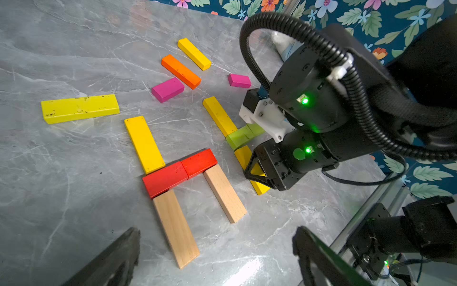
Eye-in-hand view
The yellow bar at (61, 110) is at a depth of 22.4cm.
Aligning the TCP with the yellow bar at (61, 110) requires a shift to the left.
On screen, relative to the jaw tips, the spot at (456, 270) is lower.
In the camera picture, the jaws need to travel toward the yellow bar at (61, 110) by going up.
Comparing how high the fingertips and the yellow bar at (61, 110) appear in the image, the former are lower.
